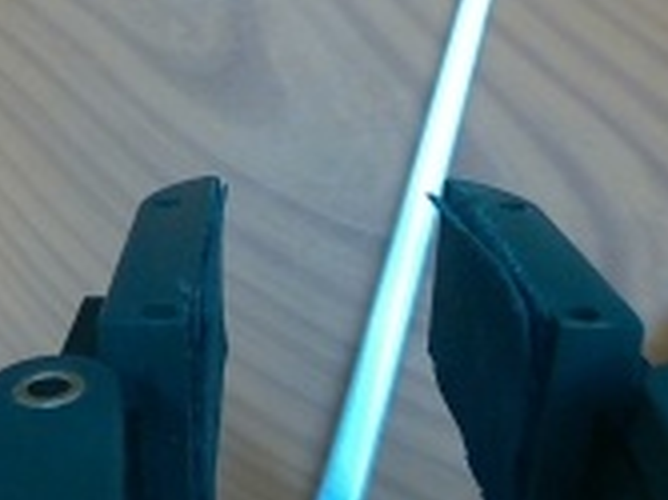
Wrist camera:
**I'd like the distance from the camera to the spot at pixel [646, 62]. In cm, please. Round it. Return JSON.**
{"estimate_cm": 19}

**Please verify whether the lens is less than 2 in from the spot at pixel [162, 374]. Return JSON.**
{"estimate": false}

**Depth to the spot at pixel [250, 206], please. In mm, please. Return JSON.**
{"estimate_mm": 161}

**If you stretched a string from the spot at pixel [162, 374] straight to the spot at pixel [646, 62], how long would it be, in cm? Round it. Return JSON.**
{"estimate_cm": 15}

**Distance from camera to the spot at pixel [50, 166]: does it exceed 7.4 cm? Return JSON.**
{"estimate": true}

